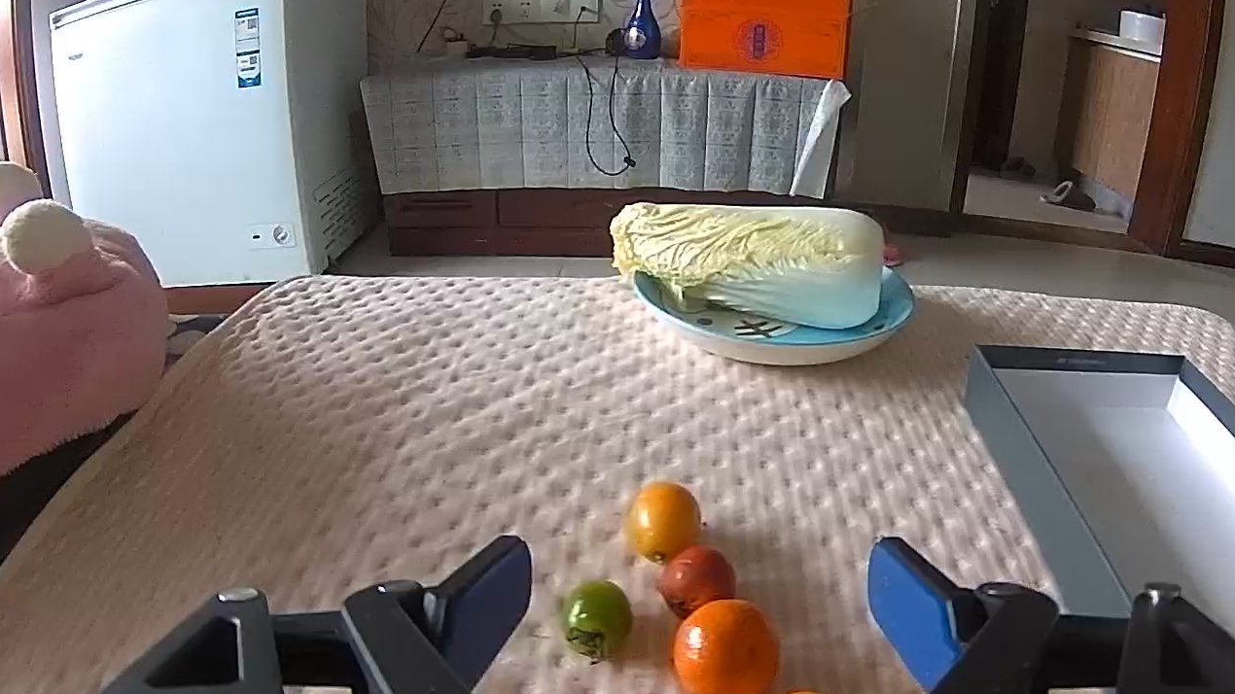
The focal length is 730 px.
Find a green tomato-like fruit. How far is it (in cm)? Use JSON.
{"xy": [597, 620], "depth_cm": 25.9}
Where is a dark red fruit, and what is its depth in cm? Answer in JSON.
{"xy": [696, 581], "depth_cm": 27.4}
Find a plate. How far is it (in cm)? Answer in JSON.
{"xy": [772, 346], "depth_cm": 44.2}
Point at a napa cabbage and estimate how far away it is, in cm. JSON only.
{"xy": [753, 263], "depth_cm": 48.3}
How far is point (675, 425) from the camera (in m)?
0.411
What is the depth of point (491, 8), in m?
1.886
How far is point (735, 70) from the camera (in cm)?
165.9
